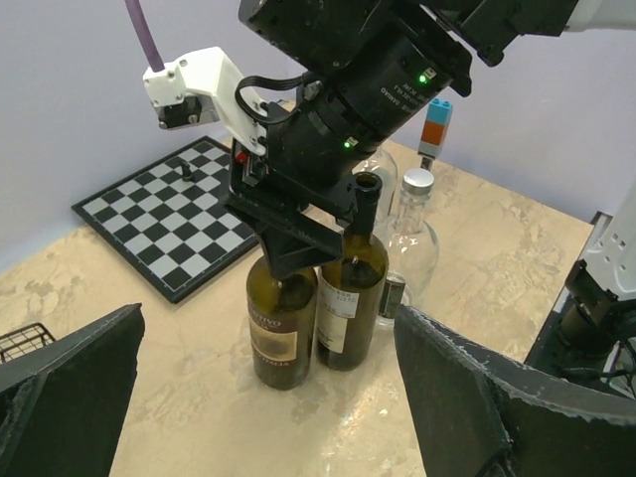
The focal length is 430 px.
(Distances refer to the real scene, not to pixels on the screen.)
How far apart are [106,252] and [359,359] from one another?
1.484 feet

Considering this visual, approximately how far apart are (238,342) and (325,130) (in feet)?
1.322

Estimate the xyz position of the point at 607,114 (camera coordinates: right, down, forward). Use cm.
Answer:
(45.4, -19.4, 69.6)

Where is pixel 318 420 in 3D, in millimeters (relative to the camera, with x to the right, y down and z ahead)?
(0, 224, 522)

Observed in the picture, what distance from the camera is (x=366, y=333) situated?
51.1 centimetres

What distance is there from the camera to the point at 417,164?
0.897m

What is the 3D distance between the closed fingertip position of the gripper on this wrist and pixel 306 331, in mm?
335

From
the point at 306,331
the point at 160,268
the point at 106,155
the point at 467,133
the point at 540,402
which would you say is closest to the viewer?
the point at 540,402

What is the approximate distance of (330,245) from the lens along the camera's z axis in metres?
0.339

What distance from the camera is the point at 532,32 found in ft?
0.744

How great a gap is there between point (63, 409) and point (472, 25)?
0.233 m

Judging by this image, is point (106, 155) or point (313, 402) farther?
point (106, 155)

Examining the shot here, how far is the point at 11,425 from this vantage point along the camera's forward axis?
0.236 feet

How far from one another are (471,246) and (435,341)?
2.184 ft

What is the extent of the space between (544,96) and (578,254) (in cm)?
27.0

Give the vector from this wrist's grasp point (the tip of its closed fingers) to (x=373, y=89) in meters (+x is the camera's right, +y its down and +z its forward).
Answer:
(0.049, -0.110, 0.099)

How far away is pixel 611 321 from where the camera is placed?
0.511m

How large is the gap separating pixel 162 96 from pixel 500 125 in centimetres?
71.5

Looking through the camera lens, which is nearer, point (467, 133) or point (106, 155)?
point (106, 155)

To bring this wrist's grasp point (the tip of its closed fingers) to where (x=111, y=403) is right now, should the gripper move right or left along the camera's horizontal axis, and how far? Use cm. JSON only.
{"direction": "left", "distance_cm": 4.1}

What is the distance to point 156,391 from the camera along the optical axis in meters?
0.537

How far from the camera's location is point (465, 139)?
2.847 feet

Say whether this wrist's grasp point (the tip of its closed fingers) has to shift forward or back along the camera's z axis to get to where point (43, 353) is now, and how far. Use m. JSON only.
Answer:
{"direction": "back", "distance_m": 0.053}

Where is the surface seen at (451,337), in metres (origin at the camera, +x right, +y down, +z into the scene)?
(0.034, 0.026, 0.112)

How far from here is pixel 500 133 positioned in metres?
0.818

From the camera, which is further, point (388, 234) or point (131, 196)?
point (131, 196)

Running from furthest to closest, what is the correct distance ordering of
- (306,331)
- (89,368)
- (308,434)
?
(308,434)
(306,331)
(89,368)
